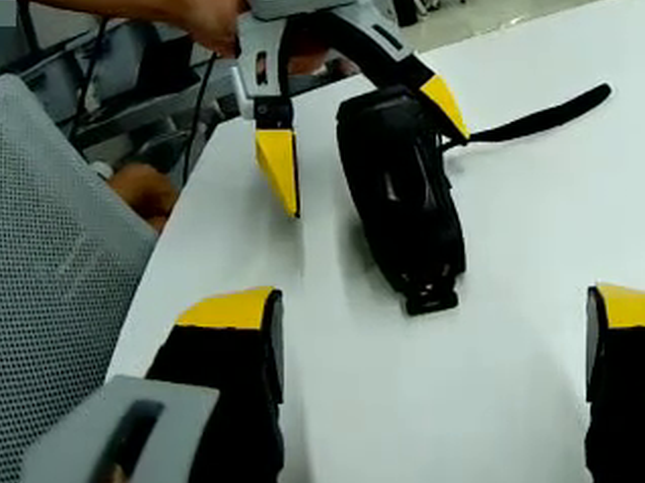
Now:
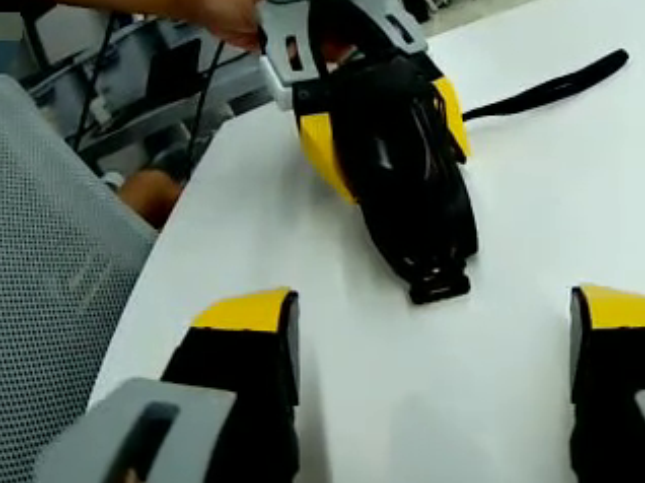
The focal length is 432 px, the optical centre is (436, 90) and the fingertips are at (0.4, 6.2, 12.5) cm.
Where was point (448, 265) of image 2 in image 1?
[440, 282]
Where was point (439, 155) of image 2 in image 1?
[436, 186]
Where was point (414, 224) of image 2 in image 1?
[410, 241]
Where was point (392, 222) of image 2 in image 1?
[390, 237]
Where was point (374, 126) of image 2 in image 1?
[381, 160]
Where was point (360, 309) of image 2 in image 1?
[357, 318]
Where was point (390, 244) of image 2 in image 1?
[387, 259]
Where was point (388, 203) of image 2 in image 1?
[387, 221]
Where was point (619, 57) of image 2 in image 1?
[604, 91]
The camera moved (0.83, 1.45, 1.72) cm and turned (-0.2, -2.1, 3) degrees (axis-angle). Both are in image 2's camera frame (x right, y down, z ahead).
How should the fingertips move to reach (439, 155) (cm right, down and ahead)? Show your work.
Same point in image 1: (436, 186)
Lens distortion: small
Corrected for the turn = (436, 186) rotated by (0.2, 2.1, -3) degrees = (457, 184)
Disparity in y = 184 − 155 = 29 px
Pixels from centre = 184 − 90 = 94 px
Depth = (focal length × move down − pixels from centre × move ahead) / disparity = (432 × 1.45 − 94 × 1.72) / 29 = (626.4 − 161.68) / 29 = 464.72 / 29 = 16.0 cm
Right of the camera = (x − centre x) × depth / focal length = (439 − 436) × 16.0 / 432 = 0.1 cm
Down from the camera = (y − centre y) × depth / focal length = (155 − 90) × 16.0 / 432 = 2.4 cm
From the fingertips = (right, down, depth) − fingertips = (0.1, 2.4, 16.0) − (0.4, 6.2, 12.5) = (-0.3, -3.8, 3.5) cm
Between the fingers? no
